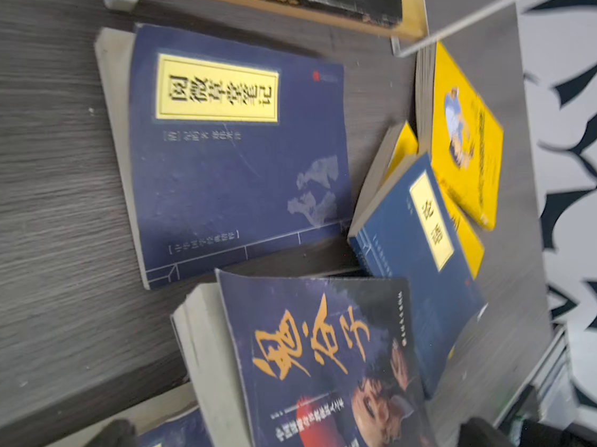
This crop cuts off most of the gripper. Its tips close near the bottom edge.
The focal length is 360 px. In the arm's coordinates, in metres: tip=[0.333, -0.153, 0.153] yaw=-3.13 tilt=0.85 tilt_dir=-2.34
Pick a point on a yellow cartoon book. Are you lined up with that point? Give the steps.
Yellow cartoon book: at (459, 129)
Going straight down, the gripper lands at: (190, 385)
Gap right in the picture ≈ 0.355 m
Gap up in the picture ≈ 0.203 m
Picture right, in the arm's axes = (cos(yaw), sin(yaw)) = (cos(-3.13), sin(-3.13)) = (-1.000, -0.012)
Picture up, in the arm's axes = (-sin(yaw), cos(yaw)) = (0.012, -1.000)
Move = gap right * picture right + gap up * picture up = 0.355 * (-1.000, -0.012) + 0.203 * (0.012, -1.000) = (-0.353, -0.207) m
Target = tip + move = (0.333, -0.153) + (-0.353, -0.207) = (-0.020, -0.360) m
Length of the move = sqrt((-0.353)^2 + (-0.207)^2) = 0.409 m
Lined up (within 0.02 m)? 0.409 >= 0.02, so no
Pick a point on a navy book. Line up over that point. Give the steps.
Navy book: at (403, 240)
Going straight down, the gripper lands at: (190, 385)
Gap right in the picture ≈ 0.217 m
Gap up in the picture ≈ 0.070 m
Picture right, in the arm's axes = (cos(yaw), sin(yaw)) = (cos(-3.13), sin(-3.13)) = (-1.000, -0.012)
Picture up, in the arm's axes = (-sin(yaw), cos(yaw)) = (0.012, -1.000)
Move = gap right * picture right + gap up * picture up = 0.217 * (-1.000, -0.012) + 0.070 * (0.012, -1.000) = (-0.216, -0.073) m
Target = tip + move = (0.333, -0.153) + (-0.216, -0.073) = (0.117, -0.226) m
Length of the move = sqrt((-0.216)^2 + (-0.073)^2) = 0.228 m
Lined up to begin with (within 0.02 m)? 0.228 >= 0.02, so no
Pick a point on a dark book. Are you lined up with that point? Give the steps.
Dark book: at (226, 116)
Going straight down, the gripper lands at: (190, 385)
Gap right in the picture ≈ 0.042 m
Gap up in the picture ≈ 0.134 m
Picture right, in the arm's axes = (cos(yaw), sin(yaw)) = (cos(-3.13), sin(-3.13)) = (-1.000, -0.012)
Picture up, in the arm's axes = (-sin(yaw), cos(yaw)) = (0.012, -1.000)
Move = gap right * picture right + gap up * picture up = 0.042 * (-1.000, -0.012) + 0.134 * (0.012, -1.000) = (-0.040, -0.135) m
Target = tip + move = (0.333, -0.153) + (-0.040, -0.135) = (0.293, -0.288) m
Length of the move = sqrt((-0.040)^2 + (-0.135)^2) = 0.141 m
Lined up (within 0.02 m)? 0.141 >= 0.02, so no
